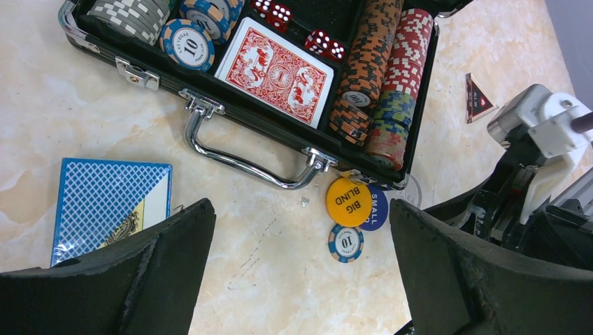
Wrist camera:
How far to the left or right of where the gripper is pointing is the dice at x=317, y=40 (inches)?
Probably 0.6 in right.
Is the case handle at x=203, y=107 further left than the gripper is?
Yes.
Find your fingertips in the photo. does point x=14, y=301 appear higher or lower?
In the photo, point x=14, y=301 appears lower than the fingertips.
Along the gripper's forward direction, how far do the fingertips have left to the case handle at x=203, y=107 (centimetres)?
Still 9.2 cm.
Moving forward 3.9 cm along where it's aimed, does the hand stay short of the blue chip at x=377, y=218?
Yes.
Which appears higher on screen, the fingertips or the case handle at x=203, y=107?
In the camera image, the case handle at x=203, y=107 appears higher than the fingertips.
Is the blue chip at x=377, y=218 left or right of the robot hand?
Hmm, right.
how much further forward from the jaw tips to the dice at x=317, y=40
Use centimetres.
18.3 cm or so.
